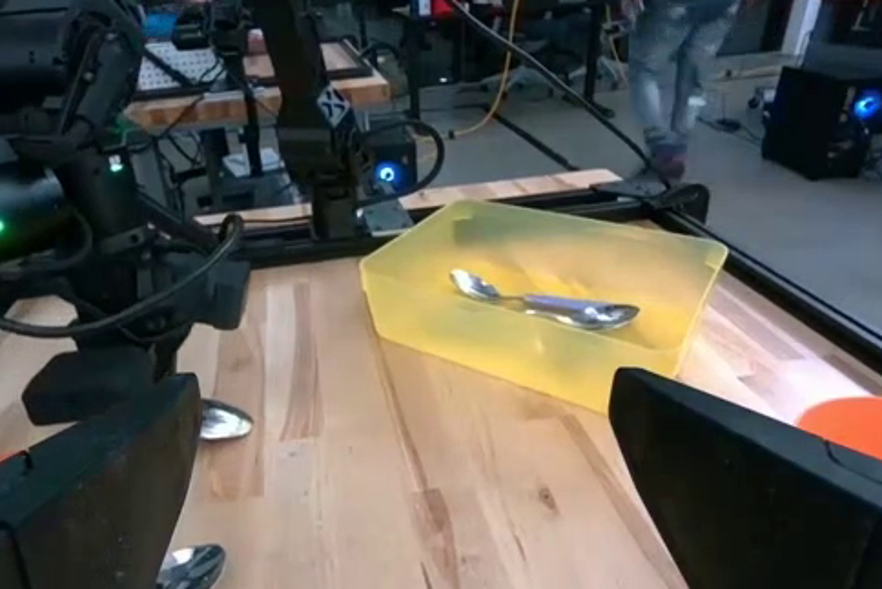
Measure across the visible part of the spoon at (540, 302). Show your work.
True size: about 15.9 cm
Edge pixels: (455, 285), (628, 321)
Size in the image = sqrt((628 - 455)^2 + (321 - 285)^2) = 177 px
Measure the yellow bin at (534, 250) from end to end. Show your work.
True size: about 27.7 cm
Edge pixels: (360, 267), (691, 333)
Size in the image = sqrt((691 - 360)^2 + (333 - 267)^2) = 338 px
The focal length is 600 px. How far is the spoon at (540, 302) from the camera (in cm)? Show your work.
Depth = focal length * true size / size in the image = 600 * 15.9 / 177 = 53.9 cm
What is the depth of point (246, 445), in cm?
41.9
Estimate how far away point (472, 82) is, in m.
4.841
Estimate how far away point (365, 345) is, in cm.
51.8
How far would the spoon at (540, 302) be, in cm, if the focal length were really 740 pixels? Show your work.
Depth = focal length * true size / size in the image = 740 * 15.9 / 177 = 66.5 cm
